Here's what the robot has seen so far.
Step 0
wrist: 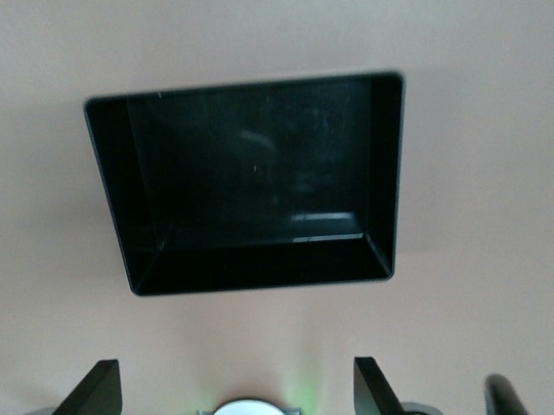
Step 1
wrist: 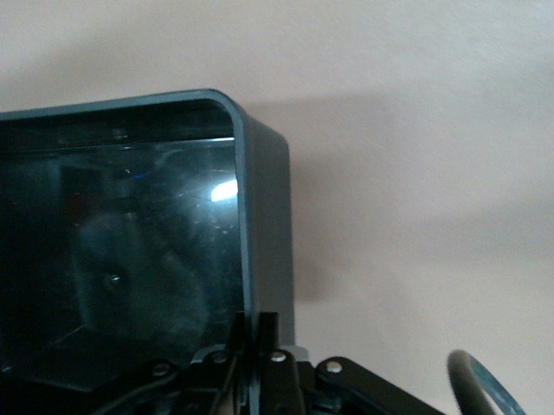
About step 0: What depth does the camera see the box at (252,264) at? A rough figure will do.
Roughly 52 cm.
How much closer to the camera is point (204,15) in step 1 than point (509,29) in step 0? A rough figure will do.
23 cm.
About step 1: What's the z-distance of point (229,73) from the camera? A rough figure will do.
Roughly 24 cm.
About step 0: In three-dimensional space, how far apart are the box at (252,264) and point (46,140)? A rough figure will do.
Roughly 31 cm.
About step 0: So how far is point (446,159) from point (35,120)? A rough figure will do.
Roughly 53 cm.
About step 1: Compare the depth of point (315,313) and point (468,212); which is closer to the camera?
Point (468,212).
